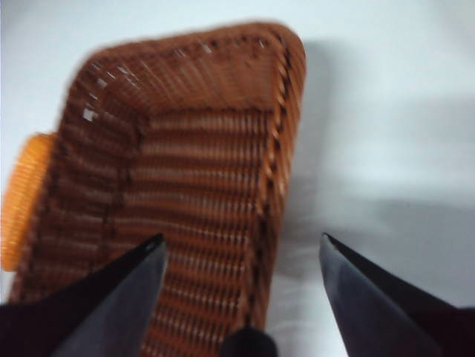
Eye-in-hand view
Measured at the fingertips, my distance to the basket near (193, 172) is fourteen centimetres.
